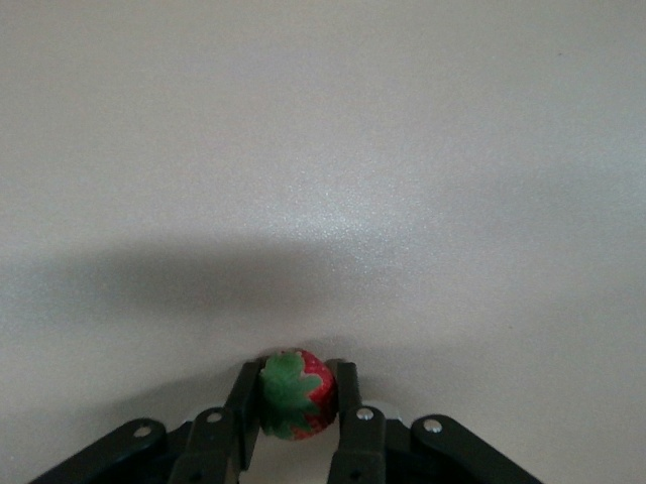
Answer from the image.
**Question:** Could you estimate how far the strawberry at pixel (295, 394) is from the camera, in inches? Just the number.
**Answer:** 5.4

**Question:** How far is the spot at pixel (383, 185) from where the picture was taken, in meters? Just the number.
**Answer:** 0.170

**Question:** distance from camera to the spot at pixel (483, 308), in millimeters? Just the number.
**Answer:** 172

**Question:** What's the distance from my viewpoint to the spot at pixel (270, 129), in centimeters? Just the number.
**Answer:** 16.6

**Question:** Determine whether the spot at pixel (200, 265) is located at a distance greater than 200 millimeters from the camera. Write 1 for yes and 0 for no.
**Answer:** 0

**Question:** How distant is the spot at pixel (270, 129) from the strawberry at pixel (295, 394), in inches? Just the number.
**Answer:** 4.2

